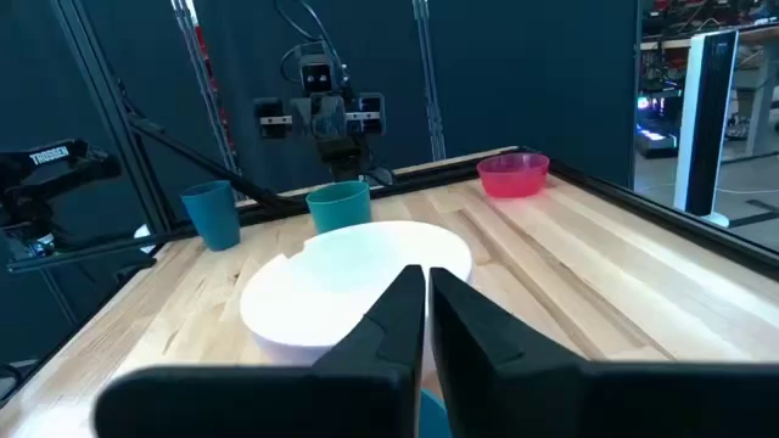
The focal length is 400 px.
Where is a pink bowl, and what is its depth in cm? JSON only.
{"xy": [517, 178], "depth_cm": 64.4}
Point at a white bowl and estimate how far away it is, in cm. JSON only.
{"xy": [334, 269], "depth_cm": 36.0}
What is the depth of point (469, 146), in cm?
172.9
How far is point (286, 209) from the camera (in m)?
0.783
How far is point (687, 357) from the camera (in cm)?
29.3
